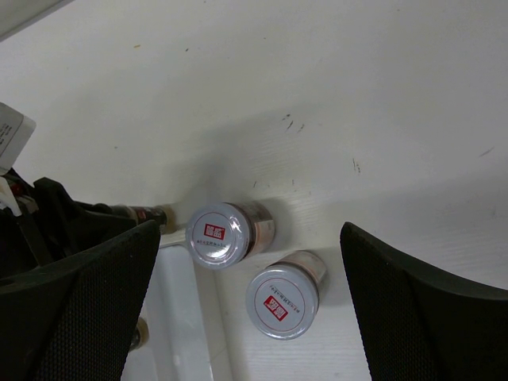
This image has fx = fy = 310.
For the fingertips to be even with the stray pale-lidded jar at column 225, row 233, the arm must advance 6.8cm.
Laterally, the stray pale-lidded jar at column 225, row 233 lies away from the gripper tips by 2.7cm left.
